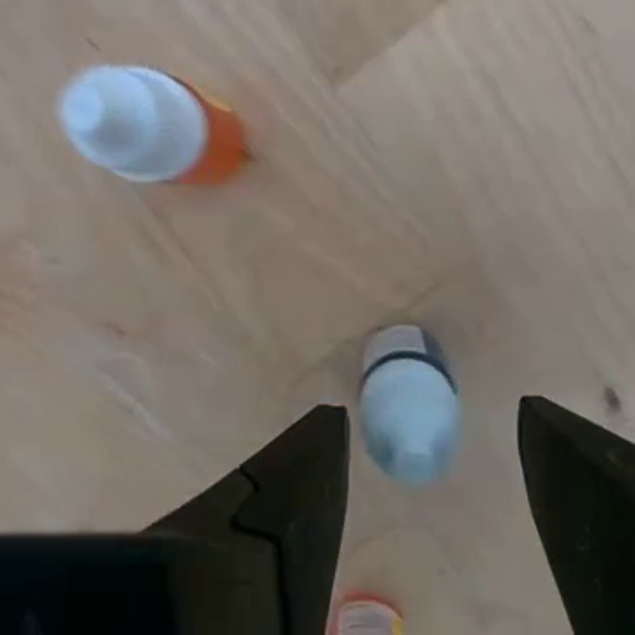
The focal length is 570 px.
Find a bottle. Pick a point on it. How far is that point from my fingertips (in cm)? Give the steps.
Where the fingertips would meet: at (433, 416), depth ≈ 10.9 cm
Bottle: at (149, 129), depth ≈ 8.2 cm
Forward = object depth - fingertip depth = 8.2 - 10.9 = -2.7 cm
Right of the fingertips ≈ -4.4 cm
Down from the fingertips ≈ -4.6 cm
Distance = sqrt(forward^2 + right^2 + down^2) = sqrt((-2.7)^2 + (-4.4)^2 + (-4.6)^2) = 6.9 cm
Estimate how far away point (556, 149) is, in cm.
12.5
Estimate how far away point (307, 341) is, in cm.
13.2
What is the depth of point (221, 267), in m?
0.128
